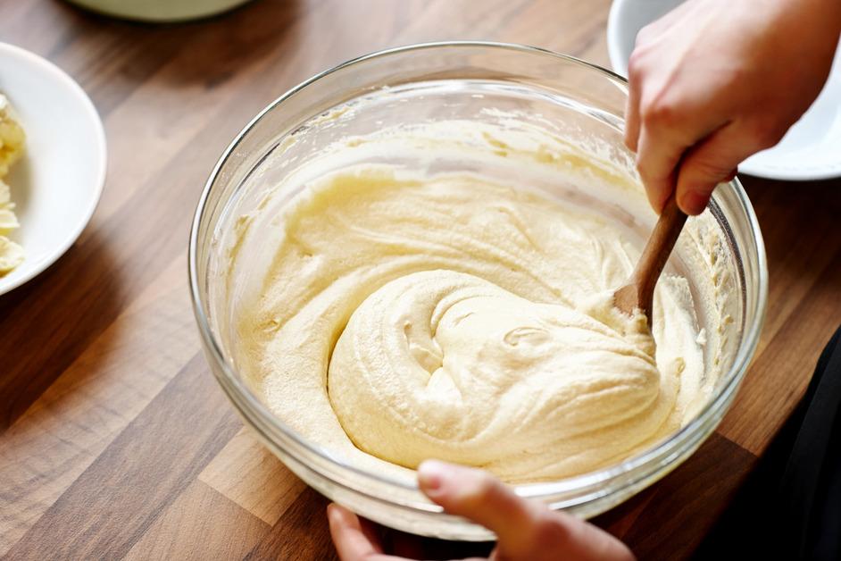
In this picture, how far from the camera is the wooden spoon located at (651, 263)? I'd estimate 535 mm.
